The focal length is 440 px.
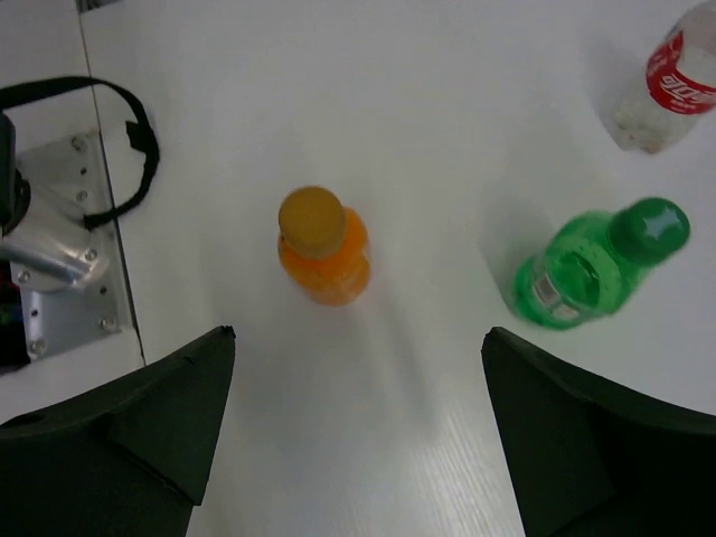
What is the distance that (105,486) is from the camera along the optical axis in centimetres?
7.5

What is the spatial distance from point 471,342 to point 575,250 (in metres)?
0.13

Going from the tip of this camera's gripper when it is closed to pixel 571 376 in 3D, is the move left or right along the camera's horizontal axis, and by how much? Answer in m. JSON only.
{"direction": "right", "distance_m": 0.049}

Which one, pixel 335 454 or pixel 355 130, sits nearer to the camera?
pixel 335 454

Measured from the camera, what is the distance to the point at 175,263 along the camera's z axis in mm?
384

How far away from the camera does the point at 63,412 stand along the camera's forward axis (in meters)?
0.08

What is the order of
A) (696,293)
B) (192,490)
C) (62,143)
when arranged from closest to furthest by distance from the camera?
(192,490) → (696,293) → (62,143)

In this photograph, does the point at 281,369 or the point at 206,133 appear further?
the point at 206,133

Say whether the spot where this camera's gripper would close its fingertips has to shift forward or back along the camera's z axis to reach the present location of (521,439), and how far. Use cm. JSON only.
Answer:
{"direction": "back", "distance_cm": 3.5}

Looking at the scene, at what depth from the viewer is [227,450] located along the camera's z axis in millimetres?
338

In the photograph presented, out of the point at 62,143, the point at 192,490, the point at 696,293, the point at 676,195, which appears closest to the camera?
the point at 192,490

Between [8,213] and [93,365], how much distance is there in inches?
5.36

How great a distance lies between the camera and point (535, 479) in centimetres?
10.5

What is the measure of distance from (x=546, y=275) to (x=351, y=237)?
125 mm

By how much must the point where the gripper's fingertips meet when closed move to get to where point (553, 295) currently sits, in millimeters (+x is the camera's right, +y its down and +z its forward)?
(118, -8, 120)

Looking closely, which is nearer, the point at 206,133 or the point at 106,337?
the point at 106,337

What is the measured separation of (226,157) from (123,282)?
14.5 cm

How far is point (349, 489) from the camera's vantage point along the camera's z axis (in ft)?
1.07

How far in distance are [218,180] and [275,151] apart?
5.9 centimetres

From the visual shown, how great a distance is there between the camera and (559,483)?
92 millimetres

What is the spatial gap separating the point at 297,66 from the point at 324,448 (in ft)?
1.17

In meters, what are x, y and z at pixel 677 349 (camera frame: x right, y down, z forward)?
(0.242, 0.059, 0.339)

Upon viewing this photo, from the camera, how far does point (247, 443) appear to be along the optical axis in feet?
1.11

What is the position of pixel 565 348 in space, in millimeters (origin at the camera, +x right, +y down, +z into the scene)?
(157, 59, 344)

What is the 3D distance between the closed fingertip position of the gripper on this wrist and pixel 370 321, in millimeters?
212

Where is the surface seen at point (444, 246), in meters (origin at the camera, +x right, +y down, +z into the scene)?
(0.067, -0.023, 0.373)

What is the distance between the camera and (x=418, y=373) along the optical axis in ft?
1.14
